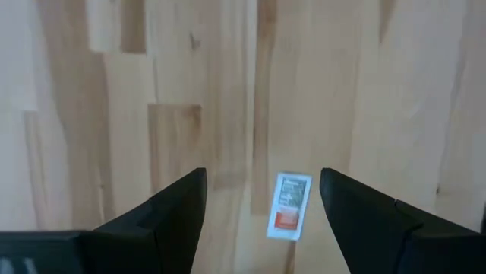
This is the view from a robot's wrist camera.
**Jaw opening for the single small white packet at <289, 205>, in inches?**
About 1.3 inches.

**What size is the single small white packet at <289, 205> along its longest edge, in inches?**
That's around 2.5 inches.

